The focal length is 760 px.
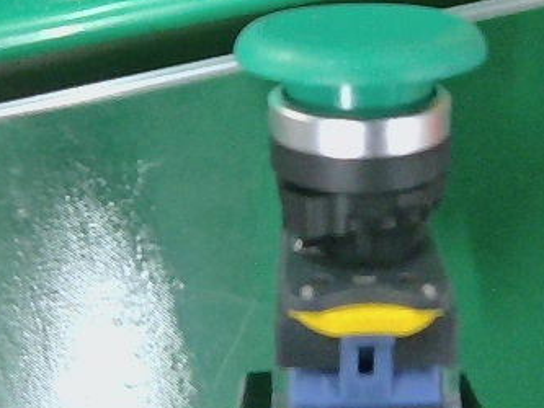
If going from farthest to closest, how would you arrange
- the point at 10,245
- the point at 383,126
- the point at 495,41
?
the point at 10,245, the point at 495,41, the point at 383,126

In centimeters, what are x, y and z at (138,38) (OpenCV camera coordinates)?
(-4.3, -5.3, 24.3)

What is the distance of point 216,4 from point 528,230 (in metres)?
0.107

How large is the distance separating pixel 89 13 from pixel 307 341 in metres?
0.137

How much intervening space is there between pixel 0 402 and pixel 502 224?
14.7 centimetres

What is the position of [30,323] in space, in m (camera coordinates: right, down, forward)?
(-0.066, 0.033, 0.214)

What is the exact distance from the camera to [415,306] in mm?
114

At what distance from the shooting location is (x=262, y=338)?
0.211 meters

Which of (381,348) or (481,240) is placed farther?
(481,240)

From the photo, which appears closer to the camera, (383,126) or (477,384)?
(383,126)

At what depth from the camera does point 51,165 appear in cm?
20.3

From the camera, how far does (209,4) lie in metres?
0.215

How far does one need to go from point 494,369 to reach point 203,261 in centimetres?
8.4

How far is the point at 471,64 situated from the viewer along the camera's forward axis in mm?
114

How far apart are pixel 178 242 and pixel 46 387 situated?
0.188ft

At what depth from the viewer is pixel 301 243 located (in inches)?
4.75

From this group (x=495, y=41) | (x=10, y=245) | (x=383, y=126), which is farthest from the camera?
(x=10, y=245)

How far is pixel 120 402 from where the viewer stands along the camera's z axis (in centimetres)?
21.8

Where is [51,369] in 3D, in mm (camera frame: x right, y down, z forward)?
(-61, 46, 217)

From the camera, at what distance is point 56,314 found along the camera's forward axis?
21.3 centimetres

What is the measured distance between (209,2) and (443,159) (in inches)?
4.74

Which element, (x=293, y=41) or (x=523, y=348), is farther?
(x=523, y=348)

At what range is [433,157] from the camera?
113 mm
